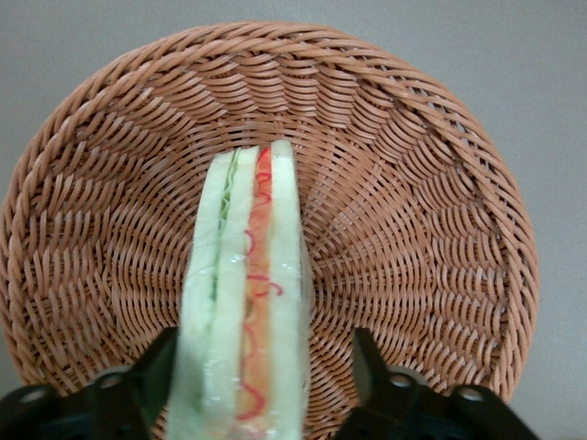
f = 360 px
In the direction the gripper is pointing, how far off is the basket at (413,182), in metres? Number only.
0.063
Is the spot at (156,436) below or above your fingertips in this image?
below
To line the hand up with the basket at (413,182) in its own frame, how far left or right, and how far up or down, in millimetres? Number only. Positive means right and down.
(+83, -68)
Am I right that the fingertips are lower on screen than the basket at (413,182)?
yes
